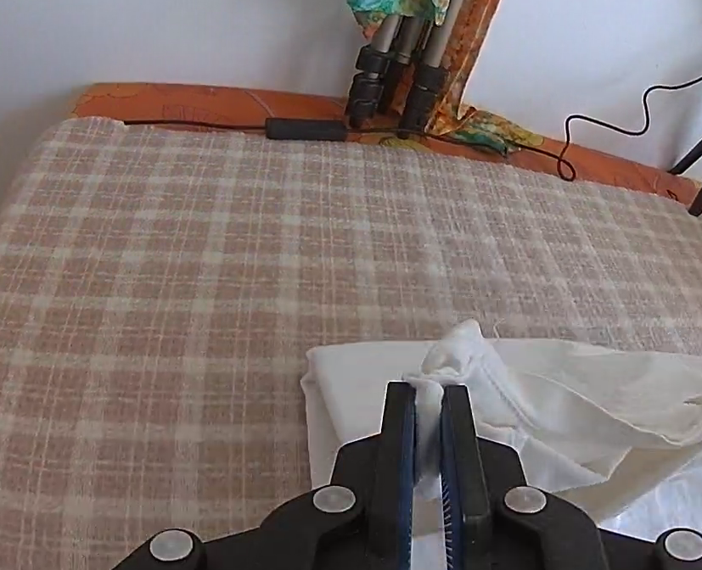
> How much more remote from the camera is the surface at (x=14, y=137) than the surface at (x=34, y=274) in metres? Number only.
0.200
